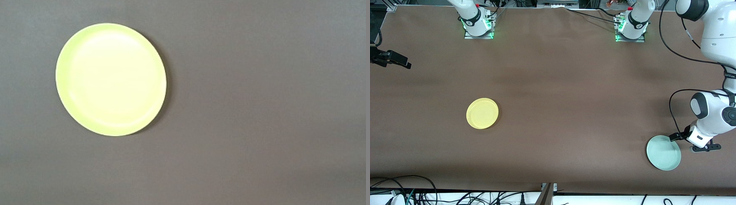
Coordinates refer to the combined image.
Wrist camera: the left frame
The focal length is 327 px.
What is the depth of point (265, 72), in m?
0.546
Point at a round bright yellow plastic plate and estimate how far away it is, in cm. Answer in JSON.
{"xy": [112, 79], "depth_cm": 54.9}
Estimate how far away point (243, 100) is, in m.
0.558
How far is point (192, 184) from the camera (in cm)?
59.9
